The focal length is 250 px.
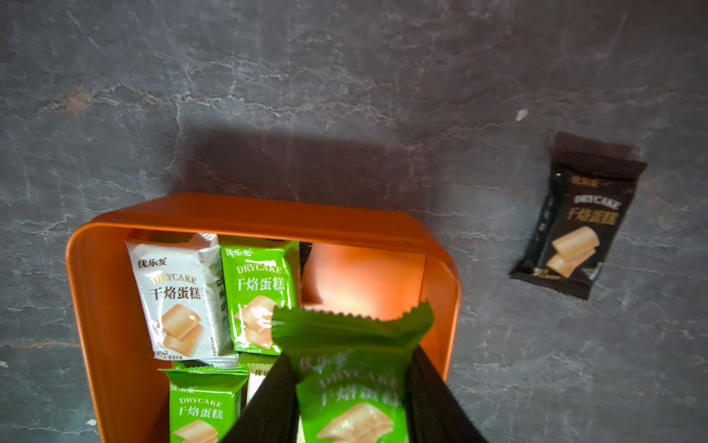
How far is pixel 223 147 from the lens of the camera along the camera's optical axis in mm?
160

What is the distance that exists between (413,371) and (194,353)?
0.481 feet

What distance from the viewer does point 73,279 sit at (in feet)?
0.39

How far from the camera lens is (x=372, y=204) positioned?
0.17m

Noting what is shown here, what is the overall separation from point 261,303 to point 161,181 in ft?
0.33

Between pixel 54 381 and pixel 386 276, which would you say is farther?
pixel 54 381

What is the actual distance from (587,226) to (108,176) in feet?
1.02

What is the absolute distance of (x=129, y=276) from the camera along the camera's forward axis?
147 millimetres

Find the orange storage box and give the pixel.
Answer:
[268,215]

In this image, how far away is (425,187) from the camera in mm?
165

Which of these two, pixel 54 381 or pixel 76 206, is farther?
pixel 54 381

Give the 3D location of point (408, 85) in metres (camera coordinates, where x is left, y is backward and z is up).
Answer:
(-0.035, -0.150, 0.075)

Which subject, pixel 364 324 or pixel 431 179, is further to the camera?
pixel 431 179

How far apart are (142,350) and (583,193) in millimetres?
293

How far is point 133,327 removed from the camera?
0.504ft

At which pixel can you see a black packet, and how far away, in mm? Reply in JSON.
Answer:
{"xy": [578, 219], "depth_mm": 153}

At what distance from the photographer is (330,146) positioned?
0.523ft

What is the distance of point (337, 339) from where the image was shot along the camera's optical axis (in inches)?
3.37

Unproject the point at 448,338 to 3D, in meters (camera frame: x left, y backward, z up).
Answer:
(-0.050, -0.125, -0.057)
